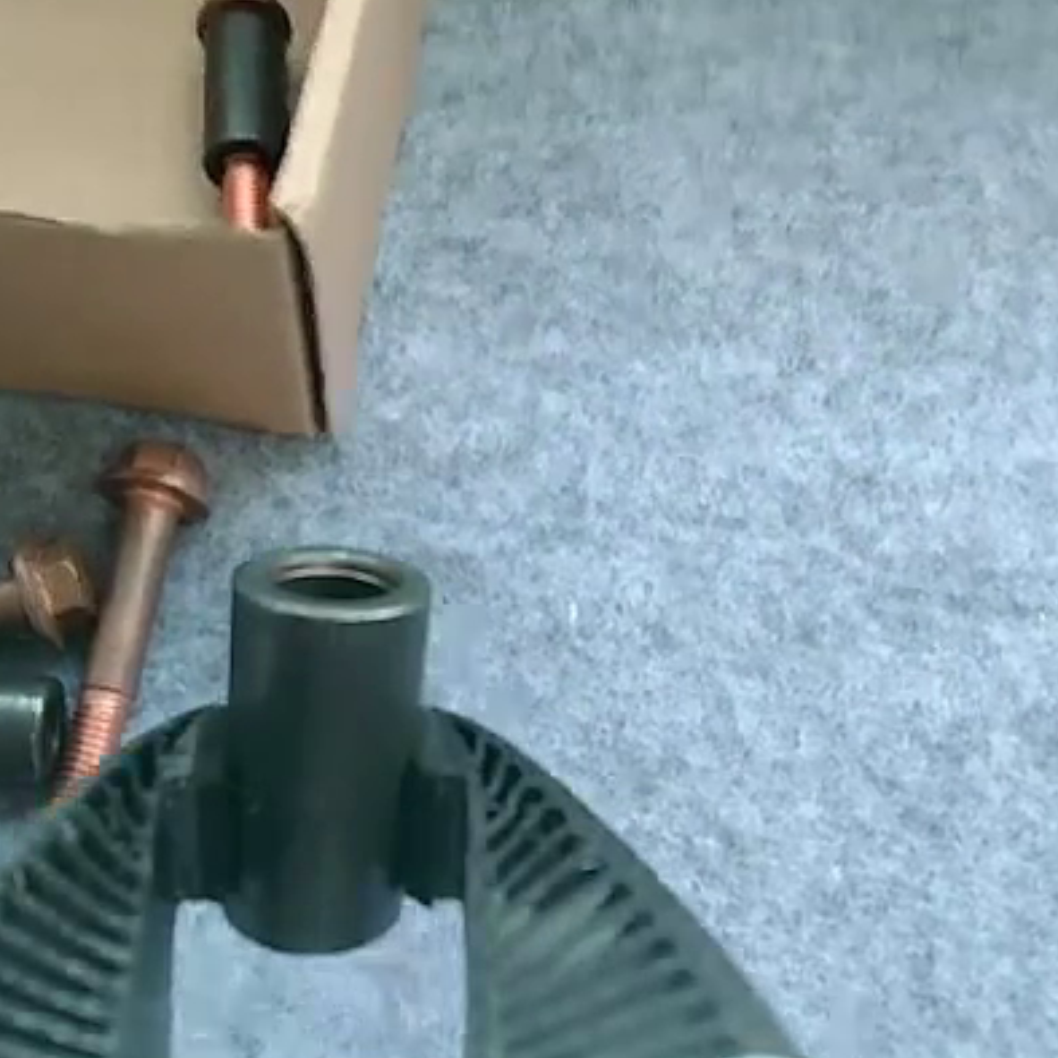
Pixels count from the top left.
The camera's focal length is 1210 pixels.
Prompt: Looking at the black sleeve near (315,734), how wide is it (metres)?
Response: Approximately 0.018 metres

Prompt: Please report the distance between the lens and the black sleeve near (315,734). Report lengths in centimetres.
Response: Approximately 11.2 centimetres

